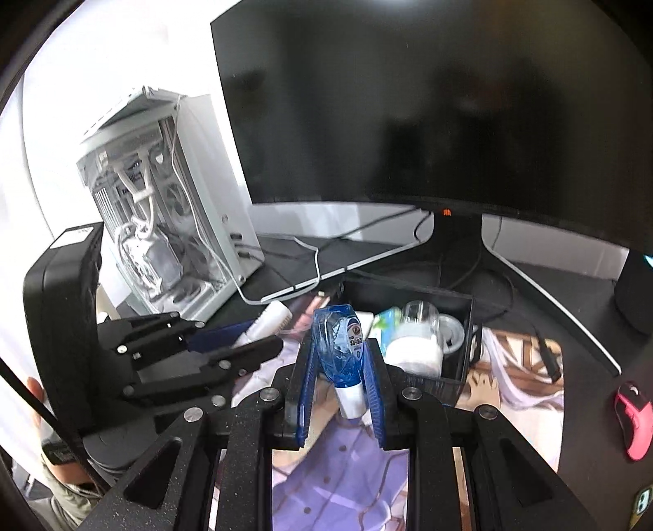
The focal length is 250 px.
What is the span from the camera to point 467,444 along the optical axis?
0.182 feet

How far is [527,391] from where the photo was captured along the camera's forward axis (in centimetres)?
20.1

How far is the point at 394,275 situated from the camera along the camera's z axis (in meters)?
0.45

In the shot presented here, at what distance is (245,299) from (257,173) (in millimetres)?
240

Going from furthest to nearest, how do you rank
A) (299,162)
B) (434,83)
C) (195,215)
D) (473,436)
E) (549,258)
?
1. (549,258)
2. (195,215)
3. (299,162)
4. (434,83)
5. (473,436)

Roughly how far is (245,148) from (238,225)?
0.18 m

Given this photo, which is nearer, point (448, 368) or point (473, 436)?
point (473, 436)

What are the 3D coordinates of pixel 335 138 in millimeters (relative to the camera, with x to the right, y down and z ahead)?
(9, -152, 275)

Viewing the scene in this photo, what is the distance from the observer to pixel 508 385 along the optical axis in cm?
21.9

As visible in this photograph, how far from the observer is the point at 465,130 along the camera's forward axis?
19.7 cm

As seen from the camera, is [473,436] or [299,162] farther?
[299,162]

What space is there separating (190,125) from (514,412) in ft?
2.08

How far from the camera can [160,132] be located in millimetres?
318

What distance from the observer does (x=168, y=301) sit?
47.7 cm

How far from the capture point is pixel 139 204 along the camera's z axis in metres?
0.32

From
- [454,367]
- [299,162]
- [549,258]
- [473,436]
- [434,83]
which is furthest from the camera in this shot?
[549,258]

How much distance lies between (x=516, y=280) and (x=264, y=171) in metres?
0.45

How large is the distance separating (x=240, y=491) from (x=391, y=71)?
0.31 metres

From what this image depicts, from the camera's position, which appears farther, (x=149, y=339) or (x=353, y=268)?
(x=353, y=268)

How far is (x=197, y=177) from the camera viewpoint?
0.39m

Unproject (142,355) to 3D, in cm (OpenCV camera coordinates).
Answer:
(-12.6, 5.7, 13.0)

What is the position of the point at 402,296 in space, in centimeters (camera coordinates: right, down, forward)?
(9.6, 3.9, 31.0)

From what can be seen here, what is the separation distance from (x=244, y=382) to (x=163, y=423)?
0.832ft
